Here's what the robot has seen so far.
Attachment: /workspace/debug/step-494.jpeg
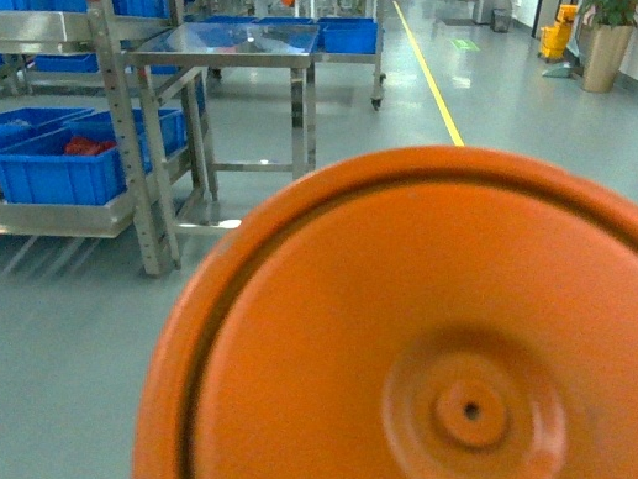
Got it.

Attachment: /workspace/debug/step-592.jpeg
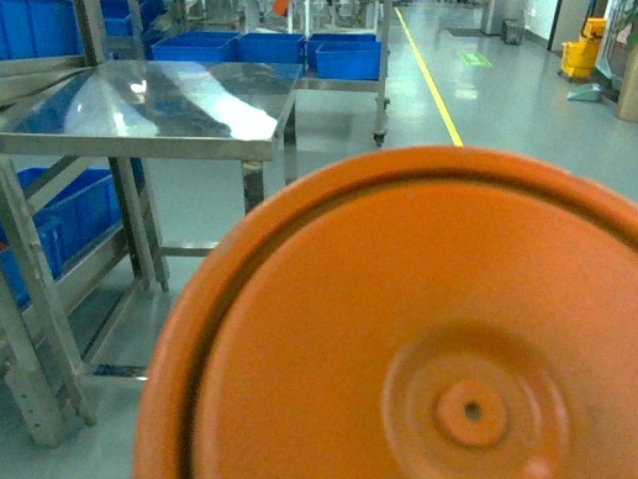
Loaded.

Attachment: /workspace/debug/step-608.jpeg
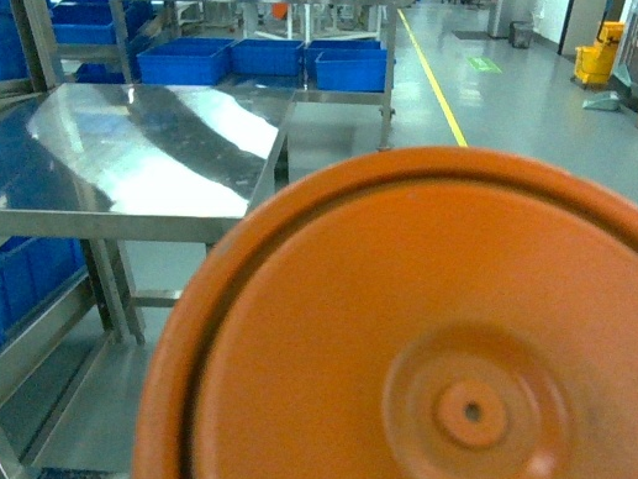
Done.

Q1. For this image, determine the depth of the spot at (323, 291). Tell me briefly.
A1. 10.7 centimeters from the camera.

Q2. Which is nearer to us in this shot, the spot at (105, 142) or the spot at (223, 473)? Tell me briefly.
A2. I'd say the spot at (223, 473).

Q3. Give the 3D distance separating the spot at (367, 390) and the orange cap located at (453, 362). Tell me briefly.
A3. 1.9 centimeters

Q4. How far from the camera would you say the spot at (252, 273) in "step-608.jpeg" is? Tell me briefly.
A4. It's about 10.8 centimeters away.

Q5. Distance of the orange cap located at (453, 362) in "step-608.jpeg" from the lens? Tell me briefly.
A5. Estimated at 10.4 centimeters.

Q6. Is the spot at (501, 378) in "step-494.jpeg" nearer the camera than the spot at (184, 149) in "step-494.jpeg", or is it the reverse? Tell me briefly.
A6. the spot at (501, 378) in "step-494.jpeg"

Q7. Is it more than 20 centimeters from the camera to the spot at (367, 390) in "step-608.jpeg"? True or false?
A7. False.

